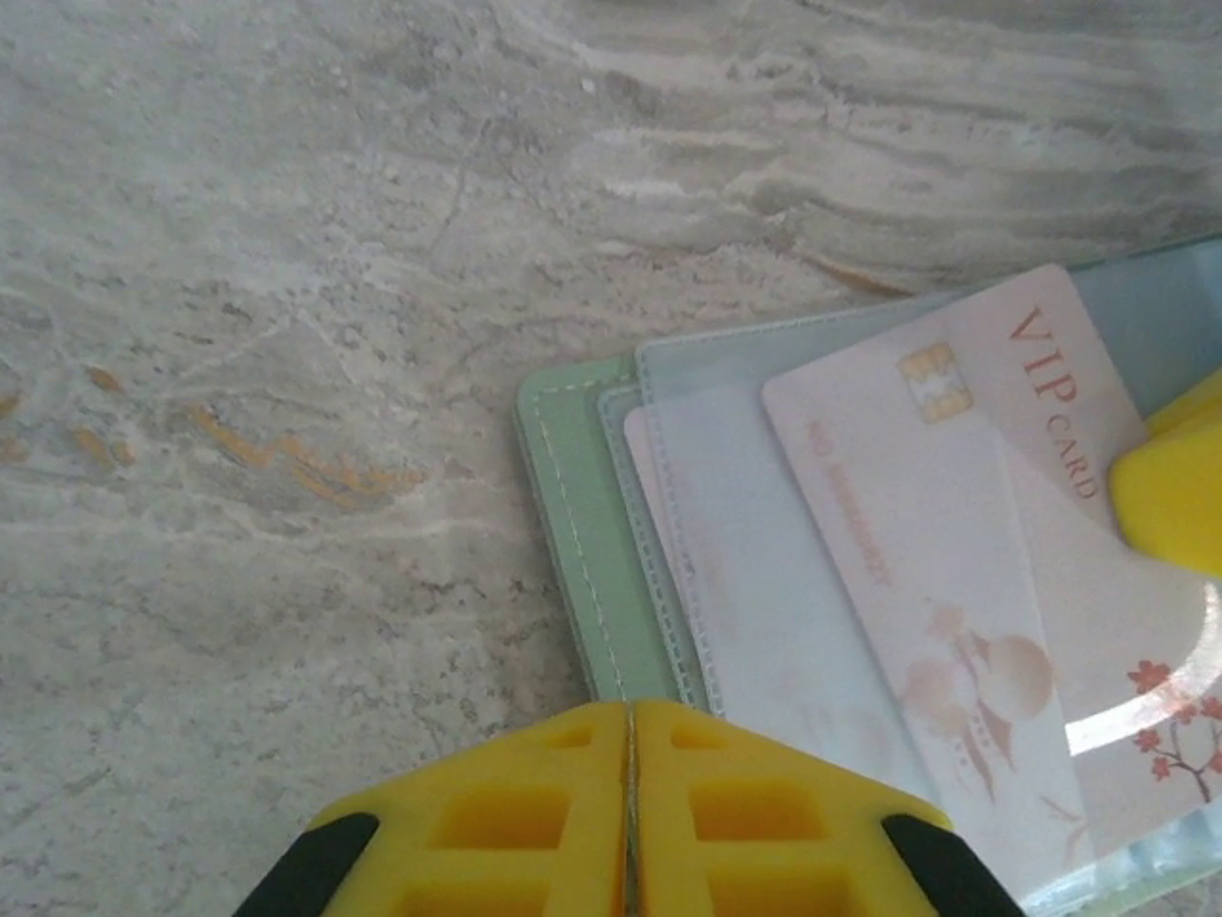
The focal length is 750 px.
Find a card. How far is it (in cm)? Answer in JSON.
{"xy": [951, 444], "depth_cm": 11.8}
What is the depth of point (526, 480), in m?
0.113
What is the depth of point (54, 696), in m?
0.094
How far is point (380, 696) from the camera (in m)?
0.103
